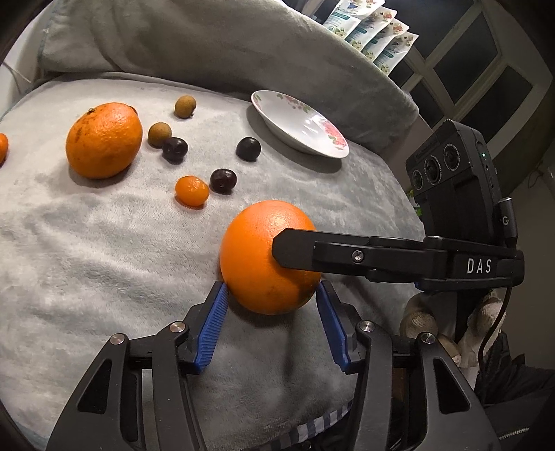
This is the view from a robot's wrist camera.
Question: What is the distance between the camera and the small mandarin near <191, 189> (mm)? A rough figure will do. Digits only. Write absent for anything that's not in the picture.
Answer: 152

